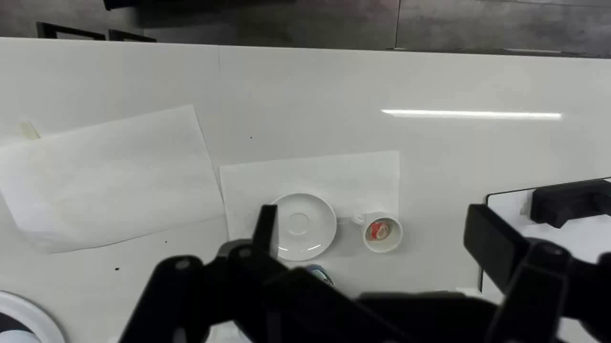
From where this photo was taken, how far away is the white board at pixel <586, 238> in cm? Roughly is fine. From where the picture was taken, the white board at pixel <586, 238> is about 63 cm away.
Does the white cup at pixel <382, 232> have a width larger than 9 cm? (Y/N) N
